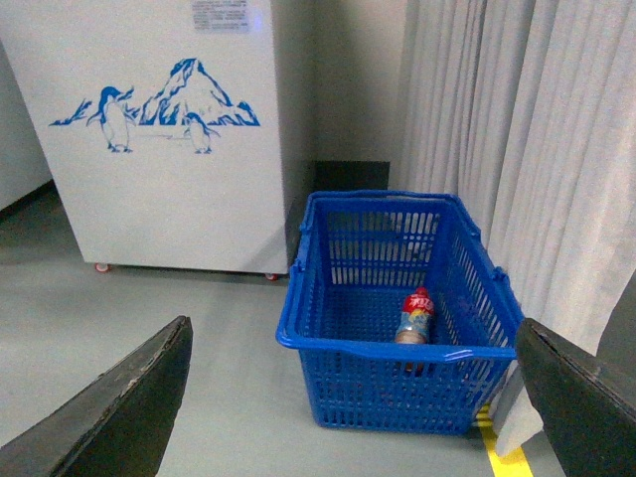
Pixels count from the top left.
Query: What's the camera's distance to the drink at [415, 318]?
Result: Roughly 76.5 cm from the viewpoint.
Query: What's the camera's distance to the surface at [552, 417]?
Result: Roughly 8.7 cm from the viewpoint.
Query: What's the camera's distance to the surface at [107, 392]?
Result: Roughly 7.2 cm from the viewpoint.
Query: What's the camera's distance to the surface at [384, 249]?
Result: Roughly 86.9 cm from the viewpoint.
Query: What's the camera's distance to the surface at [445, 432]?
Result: Roughly 64.6 cm from the viewpoint.
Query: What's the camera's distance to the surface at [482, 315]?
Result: Roughly 62.3 cm from the viewpoint.
